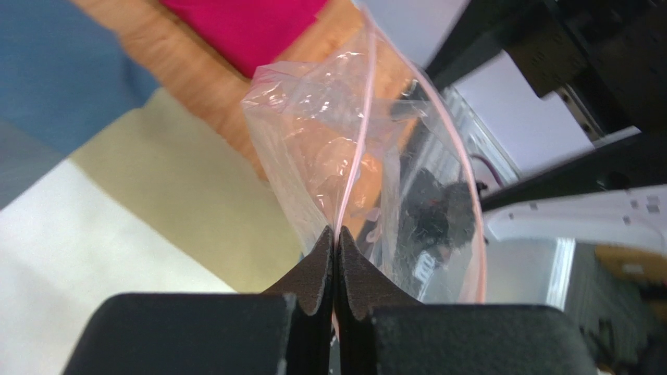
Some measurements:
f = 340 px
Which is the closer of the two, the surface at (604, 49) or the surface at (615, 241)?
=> the surface at (604, 49)
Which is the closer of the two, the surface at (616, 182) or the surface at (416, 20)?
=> the surface at (616, 182)
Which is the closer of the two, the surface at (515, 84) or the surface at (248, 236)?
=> the surface at (248, 236)
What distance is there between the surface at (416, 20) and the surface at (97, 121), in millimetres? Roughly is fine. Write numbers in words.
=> five hundred fifty-five millimetres
